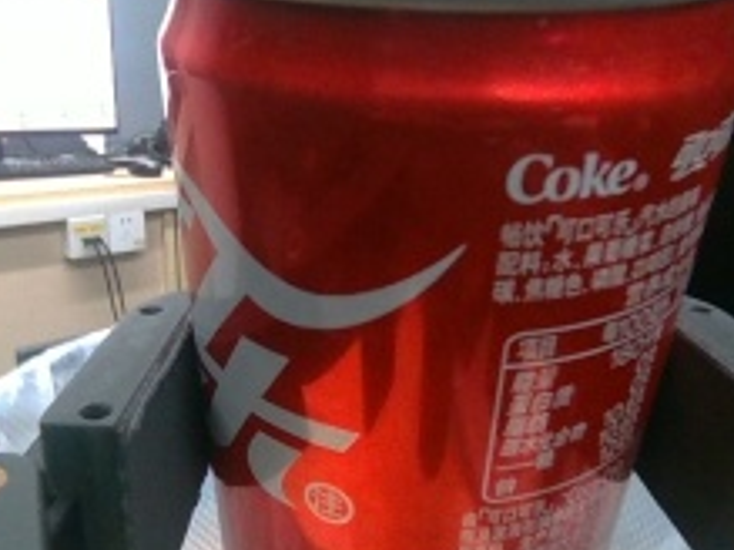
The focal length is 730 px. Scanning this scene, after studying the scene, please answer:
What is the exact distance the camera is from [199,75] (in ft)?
0.203

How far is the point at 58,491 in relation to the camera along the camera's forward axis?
0.231ft

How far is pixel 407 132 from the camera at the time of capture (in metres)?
0.055

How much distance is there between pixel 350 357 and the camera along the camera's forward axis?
66 millimetres

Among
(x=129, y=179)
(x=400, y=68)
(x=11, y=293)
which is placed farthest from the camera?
(x=129, y=179)

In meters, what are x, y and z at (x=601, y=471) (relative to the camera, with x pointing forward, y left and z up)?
(0.077, -0.025, -0.021)

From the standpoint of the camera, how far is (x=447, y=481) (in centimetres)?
7.0

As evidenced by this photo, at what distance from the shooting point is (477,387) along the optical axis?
66 mm

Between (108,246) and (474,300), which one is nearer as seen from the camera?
(474,300)

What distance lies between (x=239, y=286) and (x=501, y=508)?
34 mm

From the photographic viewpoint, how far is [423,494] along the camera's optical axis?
71 mm

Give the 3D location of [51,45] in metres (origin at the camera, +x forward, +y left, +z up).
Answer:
(1.748, 0.763, 0.556)

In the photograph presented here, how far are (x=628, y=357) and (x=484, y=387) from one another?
0.052ft

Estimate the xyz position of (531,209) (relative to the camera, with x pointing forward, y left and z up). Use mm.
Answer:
(58, -13, 5)

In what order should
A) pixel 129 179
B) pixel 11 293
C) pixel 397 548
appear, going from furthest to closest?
1. pixel 129 179
2. pixel 11 293
3. pixel 397 548

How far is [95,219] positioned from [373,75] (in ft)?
5.243

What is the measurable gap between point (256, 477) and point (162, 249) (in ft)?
5.425

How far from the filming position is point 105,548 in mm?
72

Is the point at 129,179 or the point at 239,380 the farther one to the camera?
the point at 129,179

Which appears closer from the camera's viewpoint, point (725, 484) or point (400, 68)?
point (400, 68)

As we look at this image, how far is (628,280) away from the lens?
0.065 metres

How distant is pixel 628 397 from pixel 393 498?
0.026 metres
